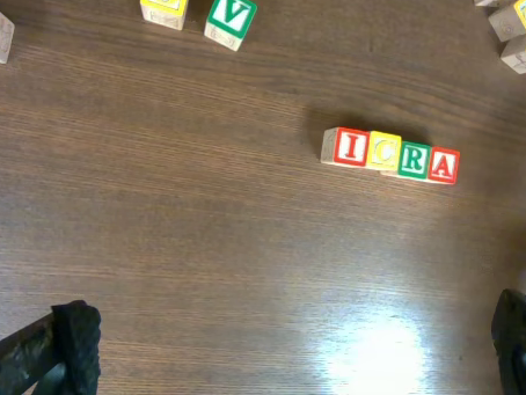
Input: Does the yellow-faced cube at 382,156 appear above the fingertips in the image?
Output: Yes.
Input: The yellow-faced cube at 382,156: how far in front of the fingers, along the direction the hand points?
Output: Around 22.8 cm to go.
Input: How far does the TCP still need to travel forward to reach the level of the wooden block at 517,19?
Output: About 31.7 cm, forward only.
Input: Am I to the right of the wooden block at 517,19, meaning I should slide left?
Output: no
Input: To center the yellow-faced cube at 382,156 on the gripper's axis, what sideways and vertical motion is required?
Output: You'd move 8.4 cm to the right and 4.6 cm down.
